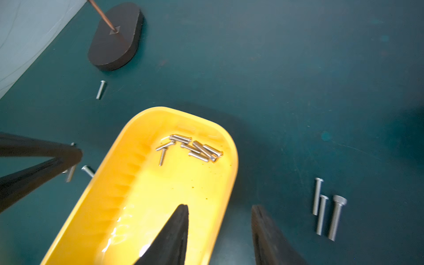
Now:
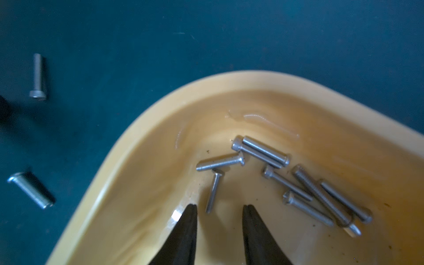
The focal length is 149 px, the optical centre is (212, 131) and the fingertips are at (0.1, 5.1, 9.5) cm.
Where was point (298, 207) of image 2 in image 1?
[194, 156]
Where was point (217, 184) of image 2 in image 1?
[163, 154]
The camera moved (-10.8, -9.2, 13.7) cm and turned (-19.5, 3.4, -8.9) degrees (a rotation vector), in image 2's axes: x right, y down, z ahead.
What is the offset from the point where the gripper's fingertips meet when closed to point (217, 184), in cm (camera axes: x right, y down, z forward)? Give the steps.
Same point in image 1: (163, 154)
Lens distortion: small
Without the rotation = (163, 154) rotated by (19.5, -3.4, 8.9) degrees = (153, 94)
Shift in y = 94 − 184 = -90 px
Pixels from centre = 94 − 131 = -37 px
Depth = (focal length × move down − pixels from centre × move ahead) ÷ shift = (149 × (-9.2) − (-37) × 13.7) ÷ (-90) = (-1370.8 − (-506.9)) ÷ (-90) = -863.9 ÷ (-90) = 9.6 cm
Right of the camera ≈ 0.3 cm
Down from the camera ≈ 3.2 cm
From the fingertips = (right, down, depth) − fingertips = (0.3, 3.2, 9.6) − (0.1, 5.1, 9.5) = (0.2, -1.9, 0.1) cm
Between the fingers? maybe
